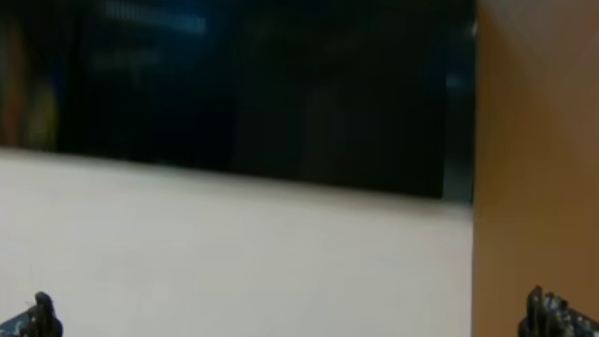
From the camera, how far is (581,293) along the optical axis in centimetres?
59.8

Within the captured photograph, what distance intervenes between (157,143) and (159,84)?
0.290 ft

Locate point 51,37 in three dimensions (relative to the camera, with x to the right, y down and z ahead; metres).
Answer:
(-0.345, -0.182, 0.629)

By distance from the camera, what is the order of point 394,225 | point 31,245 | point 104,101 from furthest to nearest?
1. point 394,225
2. point 104,101
3. point 31,245

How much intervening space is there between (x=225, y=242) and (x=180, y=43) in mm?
307

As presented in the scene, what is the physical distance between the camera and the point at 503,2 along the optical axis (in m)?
0.759

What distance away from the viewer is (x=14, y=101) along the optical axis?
1.995 feet

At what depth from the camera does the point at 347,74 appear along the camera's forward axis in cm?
78.5

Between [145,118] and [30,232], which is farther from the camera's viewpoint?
[145,118]

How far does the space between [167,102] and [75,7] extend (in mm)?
181

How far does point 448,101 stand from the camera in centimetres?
84.8

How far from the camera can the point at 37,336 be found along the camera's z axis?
83mm

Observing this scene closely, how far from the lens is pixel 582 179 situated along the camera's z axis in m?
0.606

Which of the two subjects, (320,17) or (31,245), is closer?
(31,245)

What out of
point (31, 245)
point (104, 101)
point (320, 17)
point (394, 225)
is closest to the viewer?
point (31, 245)

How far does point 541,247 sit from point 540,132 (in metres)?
0.165

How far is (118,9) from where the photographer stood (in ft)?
2.167

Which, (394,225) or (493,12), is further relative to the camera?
(493,12)

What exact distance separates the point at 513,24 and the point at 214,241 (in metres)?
0.569

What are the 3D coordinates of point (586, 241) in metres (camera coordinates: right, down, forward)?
(0.367, 0.094, 0.594)

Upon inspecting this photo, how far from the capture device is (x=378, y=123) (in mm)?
799

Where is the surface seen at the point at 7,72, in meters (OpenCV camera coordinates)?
(-0.395, -0.129, 0.608)

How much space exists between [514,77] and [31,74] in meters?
0.711
